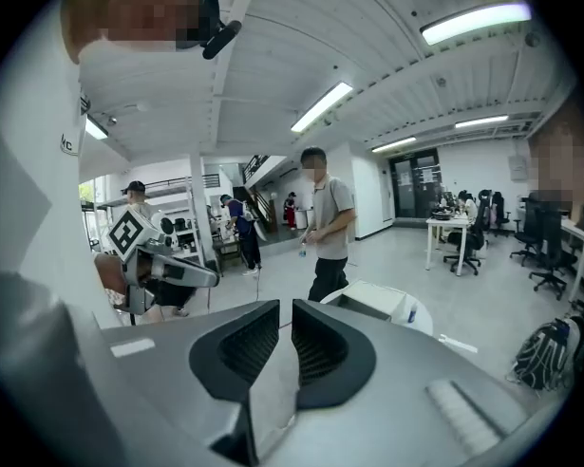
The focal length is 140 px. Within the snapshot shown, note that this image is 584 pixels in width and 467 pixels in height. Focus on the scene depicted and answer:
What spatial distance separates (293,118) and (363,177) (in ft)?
8.158

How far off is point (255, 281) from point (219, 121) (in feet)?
9.389

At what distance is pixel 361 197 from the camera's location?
11.958 ft

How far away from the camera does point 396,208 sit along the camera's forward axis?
4537mm

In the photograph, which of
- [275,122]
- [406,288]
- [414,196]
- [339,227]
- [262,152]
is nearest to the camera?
[339,227]

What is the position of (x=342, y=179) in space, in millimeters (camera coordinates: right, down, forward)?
(1416, -1501, 3756)

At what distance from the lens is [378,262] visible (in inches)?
92.07

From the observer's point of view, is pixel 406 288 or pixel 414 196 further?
pixel 414 196

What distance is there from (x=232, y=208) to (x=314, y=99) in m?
2.355

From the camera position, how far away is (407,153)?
356.4 cm

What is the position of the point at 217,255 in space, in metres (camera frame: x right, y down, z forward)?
(-1.635, 0.499, 2.932)

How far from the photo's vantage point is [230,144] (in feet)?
8.911

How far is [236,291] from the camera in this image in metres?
2.023

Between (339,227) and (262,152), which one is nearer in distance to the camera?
(339,227)

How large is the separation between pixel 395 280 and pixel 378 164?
398.0cm

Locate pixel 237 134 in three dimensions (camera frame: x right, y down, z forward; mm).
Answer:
(-1106, -2044, 2478)

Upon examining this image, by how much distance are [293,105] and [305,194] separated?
3.174m

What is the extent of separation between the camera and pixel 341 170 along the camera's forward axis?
3.713 meters

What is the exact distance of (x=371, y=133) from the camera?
3005 mm

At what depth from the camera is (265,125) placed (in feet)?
7.787

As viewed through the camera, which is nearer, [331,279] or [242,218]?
[331,279]

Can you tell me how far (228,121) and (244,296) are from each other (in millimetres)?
2906

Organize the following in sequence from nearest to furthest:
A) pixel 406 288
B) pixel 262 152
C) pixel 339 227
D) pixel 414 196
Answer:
1. pixel 339 227
2. pixel 406 288
3. pixel 262 152
4. pixel 414 196
